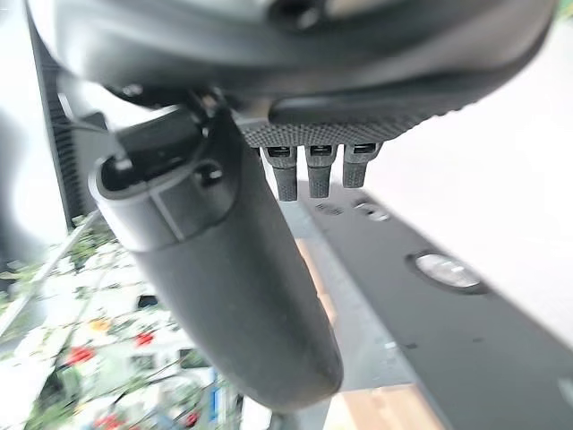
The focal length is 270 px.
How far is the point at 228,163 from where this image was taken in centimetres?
5.5

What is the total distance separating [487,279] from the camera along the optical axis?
67.6cm

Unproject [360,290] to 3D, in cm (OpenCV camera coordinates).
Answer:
(17.6, 15.8, 63.5)

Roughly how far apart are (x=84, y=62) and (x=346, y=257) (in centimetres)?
71.5

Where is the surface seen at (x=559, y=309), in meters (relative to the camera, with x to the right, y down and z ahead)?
(0.598, 0.188, 0.582)

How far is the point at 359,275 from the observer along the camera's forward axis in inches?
25.77

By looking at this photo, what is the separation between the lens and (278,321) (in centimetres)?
6.6

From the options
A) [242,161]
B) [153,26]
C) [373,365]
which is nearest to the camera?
[153,26]

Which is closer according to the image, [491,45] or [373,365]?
[491,45]

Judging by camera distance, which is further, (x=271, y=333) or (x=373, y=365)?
(x=373, y=365)

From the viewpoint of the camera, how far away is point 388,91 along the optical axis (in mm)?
50

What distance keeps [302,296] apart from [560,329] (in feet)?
2.491

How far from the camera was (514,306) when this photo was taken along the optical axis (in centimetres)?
59.6

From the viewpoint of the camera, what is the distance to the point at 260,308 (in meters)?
0.063

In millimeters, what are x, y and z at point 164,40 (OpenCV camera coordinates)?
(-18, -27, 39)

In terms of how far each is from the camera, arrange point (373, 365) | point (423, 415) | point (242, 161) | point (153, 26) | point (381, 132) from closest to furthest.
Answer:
point (153, 26) < point (242, 161) < point (381, 132) < point (423, 415) < point (373, 365)

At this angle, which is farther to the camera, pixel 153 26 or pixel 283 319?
pixel 283 319

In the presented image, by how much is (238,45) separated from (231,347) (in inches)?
2.42

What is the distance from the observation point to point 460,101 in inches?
2.11

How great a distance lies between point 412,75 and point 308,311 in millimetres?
59

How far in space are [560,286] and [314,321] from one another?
30.78 inches

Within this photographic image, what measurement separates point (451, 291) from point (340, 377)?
656 mm

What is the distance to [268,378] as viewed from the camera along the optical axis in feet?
0.233
